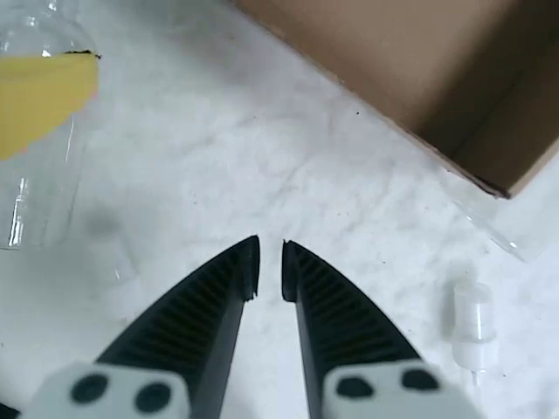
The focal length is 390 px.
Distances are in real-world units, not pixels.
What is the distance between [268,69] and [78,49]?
8.6 centimetres

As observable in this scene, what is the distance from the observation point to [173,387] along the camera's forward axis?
2.89 inches

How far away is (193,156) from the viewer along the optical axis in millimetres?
191

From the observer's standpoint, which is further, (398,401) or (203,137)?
(203,137)

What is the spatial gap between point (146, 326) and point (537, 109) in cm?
15.8

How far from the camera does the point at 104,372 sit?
0.075 meters

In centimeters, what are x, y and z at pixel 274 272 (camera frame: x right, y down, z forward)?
(-0.7, 3.4, 20.9)

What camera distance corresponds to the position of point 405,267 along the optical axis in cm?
20.9

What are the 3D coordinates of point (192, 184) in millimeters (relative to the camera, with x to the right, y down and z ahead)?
(-47, -12, 195)

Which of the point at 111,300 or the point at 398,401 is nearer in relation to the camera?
the point at 398,401

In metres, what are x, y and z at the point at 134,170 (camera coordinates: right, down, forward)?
(-0.075, -0.019, 0.193)

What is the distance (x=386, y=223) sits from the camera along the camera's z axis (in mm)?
202

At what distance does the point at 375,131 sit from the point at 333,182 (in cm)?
3.1

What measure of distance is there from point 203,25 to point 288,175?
0.077 metres

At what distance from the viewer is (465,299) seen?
20.9 cm

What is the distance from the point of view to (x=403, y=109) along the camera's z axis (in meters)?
0.185

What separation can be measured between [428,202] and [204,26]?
135mm

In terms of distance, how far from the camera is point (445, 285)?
0.695ft

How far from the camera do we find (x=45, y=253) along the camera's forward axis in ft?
0.674

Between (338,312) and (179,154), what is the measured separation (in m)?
0.122
